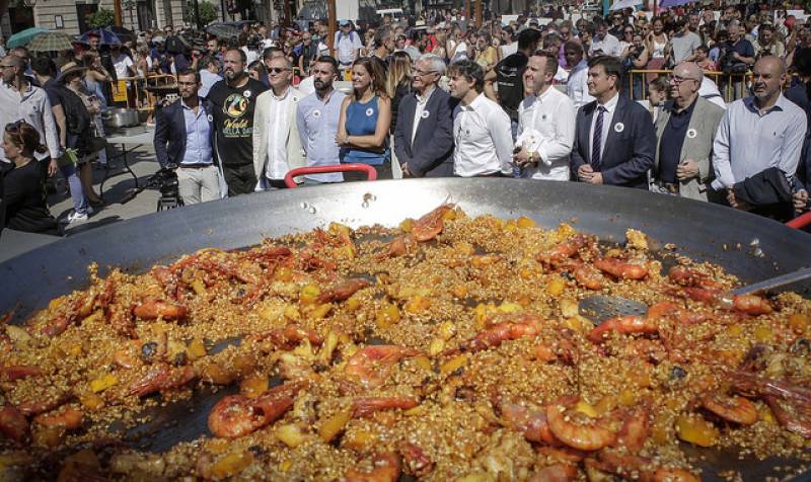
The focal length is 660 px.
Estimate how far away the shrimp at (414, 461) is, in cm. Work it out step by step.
Edges: (415, 444), (415, 476)
Physical span ≈ 14.6 cm
Span in the image = 476 - 444 = 32 px
Distance from the camera = focal length × physical span / span in the image = 660 × 14.6 / 32 = 301.1 cm
